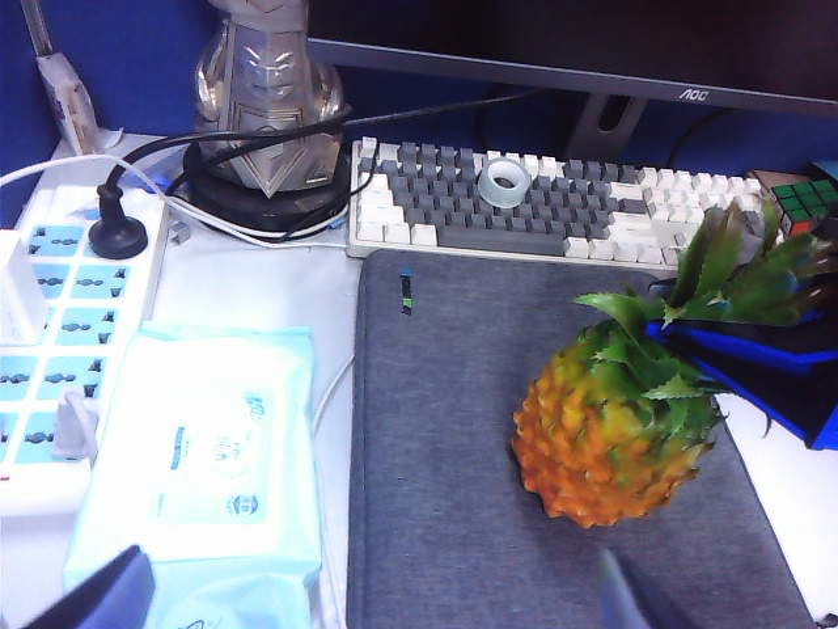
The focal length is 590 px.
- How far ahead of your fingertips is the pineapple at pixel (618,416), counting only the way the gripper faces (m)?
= 0.174
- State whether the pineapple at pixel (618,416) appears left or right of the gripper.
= right
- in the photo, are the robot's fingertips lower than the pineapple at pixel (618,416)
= yes
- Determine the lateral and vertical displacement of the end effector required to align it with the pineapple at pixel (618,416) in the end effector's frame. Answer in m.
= 0.103 to the right / 0.110 down
